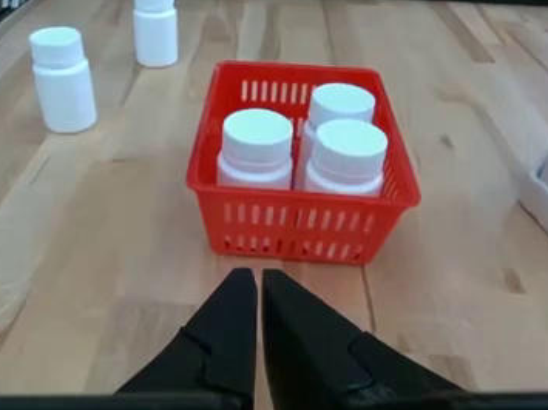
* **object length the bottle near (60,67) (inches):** 2.9
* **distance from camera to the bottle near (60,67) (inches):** 13.9
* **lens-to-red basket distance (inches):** 10.1
